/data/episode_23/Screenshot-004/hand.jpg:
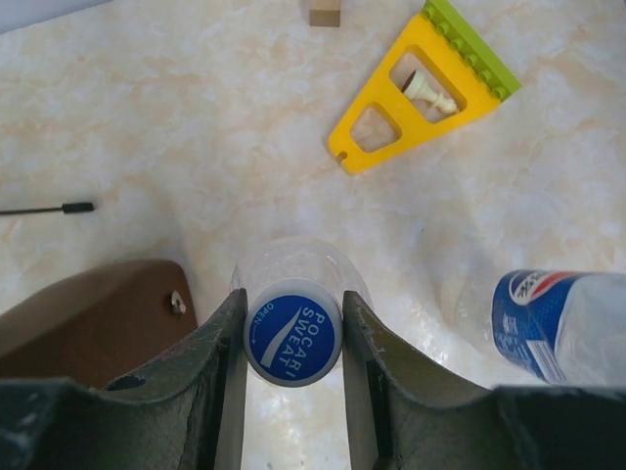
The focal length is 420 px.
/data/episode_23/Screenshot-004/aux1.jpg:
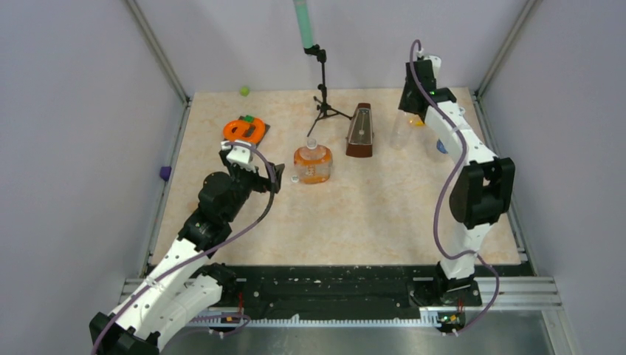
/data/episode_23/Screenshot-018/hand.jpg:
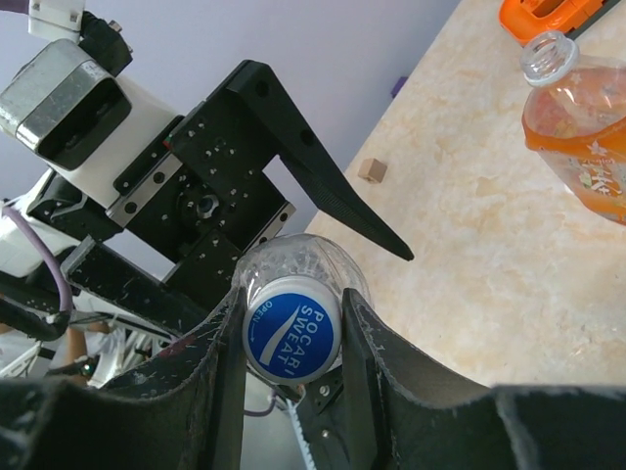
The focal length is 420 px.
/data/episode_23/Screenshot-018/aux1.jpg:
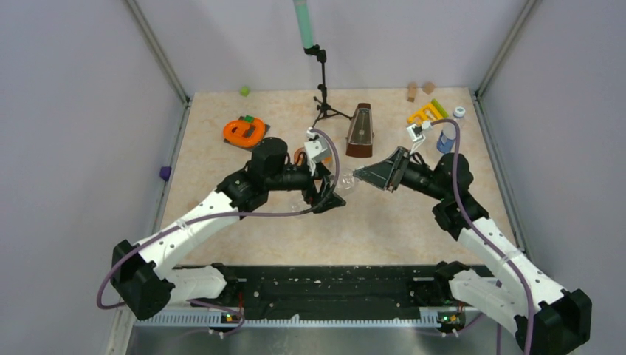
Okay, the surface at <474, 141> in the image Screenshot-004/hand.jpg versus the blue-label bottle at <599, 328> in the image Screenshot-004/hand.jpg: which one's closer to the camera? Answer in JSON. {"estimate": "blue-label bottle at <599, 328> in the image Screenshot-004/hand.jpg"}
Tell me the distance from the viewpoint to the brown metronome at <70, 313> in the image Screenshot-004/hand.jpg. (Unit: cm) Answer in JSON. {"estimate_cm": 21.2}
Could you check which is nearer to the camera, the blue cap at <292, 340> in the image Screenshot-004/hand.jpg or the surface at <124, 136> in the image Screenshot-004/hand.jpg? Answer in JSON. {"estimate": "blue cap at <292, 340> in the image Screenshot-004/hand.jpg"}
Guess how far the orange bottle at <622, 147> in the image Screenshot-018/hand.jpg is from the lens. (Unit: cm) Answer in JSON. {"estimate_cm": 25.3}
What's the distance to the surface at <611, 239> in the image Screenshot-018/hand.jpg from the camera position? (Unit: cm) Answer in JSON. {"estimate_cm": 36.5}
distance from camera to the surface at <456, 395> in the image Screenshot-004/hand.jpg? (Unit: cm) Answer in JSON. {"estimate_cm": 6.5}
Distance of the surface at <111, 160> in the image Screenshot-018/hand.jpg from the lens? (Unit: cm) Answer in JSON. {"estimate_cm": 19.5}
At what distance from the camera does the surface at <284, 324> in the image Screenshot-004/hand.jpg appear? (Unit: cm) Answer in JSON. {"estimate_cm": 12.2}
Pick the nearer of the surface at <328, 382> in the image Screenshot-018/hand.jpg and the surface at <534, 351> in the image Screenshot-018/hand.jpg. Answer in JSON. {"estimate": "surface at <534, 351> in the image Screenshot-018/hand.jpg"}
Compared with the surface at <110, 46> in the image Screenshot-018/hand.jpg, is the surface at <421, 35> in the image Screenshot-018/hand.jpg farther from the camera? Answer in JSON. {"estimate": true}
